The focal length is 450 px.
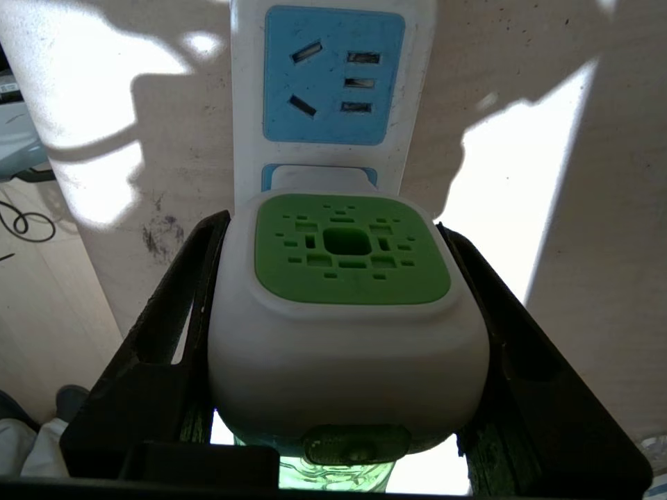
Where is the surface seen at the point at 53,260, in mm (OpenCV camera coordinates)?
(-705, 26, 1069)

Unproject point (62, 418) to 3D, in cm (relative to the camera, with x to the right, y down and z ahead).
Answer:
(-89.8, 55.8, 140.4)

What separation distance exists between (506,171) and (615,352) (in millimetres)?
145

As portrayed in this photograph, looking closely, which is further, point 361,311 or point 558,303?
point 558,303

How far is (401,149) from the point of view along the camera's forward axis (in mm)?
145

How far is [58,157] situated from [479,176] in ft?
0.554

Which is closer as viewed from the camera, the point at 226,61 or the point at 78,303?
the point at 226,61

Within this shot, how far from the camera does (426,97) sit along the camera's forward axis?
163mm

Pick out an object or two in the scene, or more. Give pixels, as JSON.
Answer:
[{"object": "power strip", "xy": [329, 84]}]

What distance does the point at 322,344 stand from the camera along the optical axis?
7.3 cm

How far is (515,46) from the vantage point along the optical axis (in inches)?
6.16

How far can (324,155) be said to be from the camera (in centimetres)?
13.9

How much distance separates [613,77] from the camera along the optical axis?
168mm

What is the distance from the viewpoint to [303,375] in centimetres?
7.2

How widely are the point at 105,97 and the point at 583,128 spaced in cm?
18.0

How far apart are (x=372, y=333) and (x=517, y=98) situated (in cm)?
13.0

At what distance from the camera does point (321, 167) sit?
5.51 inches

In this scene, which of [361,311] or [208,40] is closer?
[361,311]
